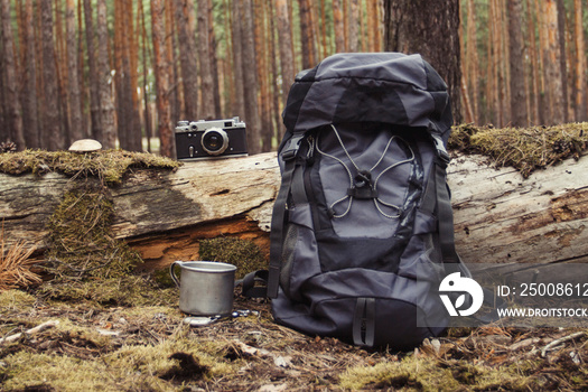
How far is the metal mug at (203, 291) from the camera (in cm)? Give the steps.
Edges: (170, 273), (235, 273)
Real size ~ 34.4 cm
Size in the image = 235 - 170 = 65 px
Focal length ~ 550 px
Distance = focal length * real size / size in the image = 550 * 34.4 / 65 = 291.1 cm
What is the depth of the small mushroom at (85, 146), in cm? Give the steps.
Edges: (68, 148), (102, 146)
Real size ~ 22.4 cm
Size in the image = sqrt((102 - 68)**2 + (148 - 146)**2) = 34 px
Distance = focal length * real size / size in the image = 550 * 22.4 / 34 = 362.4 cm
